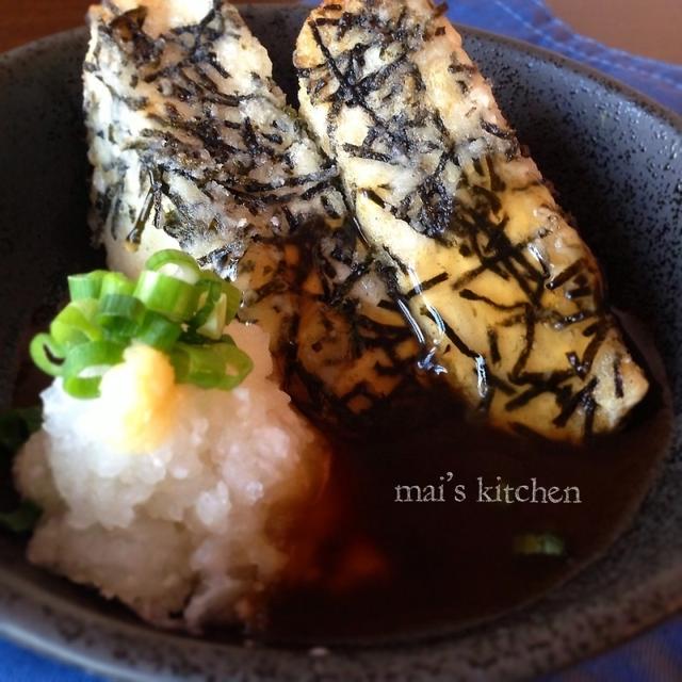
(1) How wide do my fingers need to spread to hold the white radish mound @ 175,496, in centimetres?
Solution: 4.4 centimetres
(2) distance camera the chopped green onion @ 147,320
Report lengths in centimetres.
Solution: 17.5 centimetres
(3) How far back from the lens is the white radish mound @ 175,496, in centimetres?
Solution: 17.8 centimetres
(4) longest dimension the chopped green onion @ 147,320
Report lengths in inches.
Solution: 1.2 inches
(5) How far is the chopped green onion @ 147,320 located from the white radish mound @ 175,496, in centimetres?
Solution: 2.6 centimetres
